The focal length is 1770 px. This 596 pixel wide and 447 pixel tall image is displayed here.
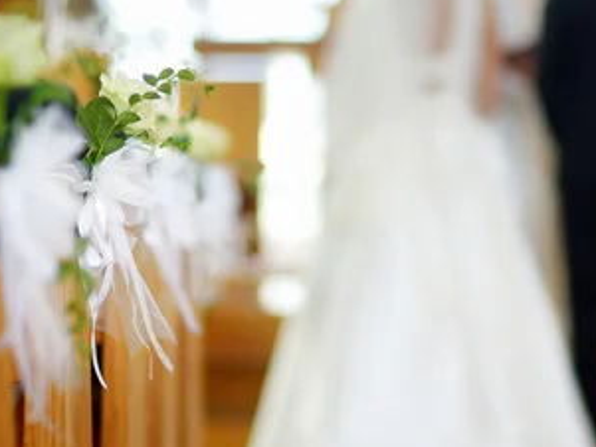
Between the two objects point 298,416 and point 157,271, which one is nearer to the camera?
point 157,271

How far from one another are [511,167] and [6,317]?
125 inches

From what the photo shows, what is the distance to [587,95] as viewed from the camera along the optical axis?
4587 mm

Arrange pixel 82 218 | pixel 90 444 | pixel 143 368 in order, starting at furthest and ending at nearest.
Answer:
1. pixel 143 368
2. pixel 90 444
3. pixel 82 218

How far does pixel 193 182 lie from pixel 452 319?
3.60ft

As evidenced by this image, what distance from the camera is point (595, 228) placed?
15.0 feet

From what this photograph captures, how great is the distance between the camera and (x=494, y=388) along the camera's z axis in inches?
163

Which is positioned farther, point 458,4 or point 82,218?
point 458,4

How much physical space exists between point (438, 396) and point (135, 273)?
7.60ft

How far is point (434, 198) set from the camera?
4.38 metres

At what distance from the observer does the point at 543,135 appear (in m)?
4.93

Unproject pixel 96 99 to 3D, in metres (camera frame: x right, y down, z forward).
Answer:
(-0.22, -0.14, 1.99)

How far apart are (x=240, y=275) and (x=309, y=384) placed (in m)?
3.28

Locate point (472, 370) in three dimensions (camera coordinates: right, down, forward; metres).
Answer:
(0.41, 0.35, 4.16)

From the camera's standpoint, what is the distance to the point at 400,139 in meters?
4.43

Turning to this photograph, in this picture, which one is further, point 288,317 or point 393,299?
point 288,317

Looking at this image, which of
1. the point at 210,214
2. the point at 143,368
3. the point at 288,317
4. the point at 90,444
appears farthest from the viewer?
the point at 288,317

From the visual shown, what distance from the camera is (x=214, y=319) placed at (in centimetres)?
575

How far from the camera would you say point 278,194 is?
9.95 meters

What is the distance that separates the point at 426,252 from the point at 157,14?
4653 millimetres

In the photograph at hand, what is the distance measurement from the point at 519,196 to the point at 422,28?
0.67m

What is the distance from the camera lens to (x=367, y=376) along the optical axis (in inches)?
161

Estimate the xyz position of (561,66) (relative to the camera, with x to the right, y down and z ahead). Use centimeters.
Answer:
(69, -41, 461)
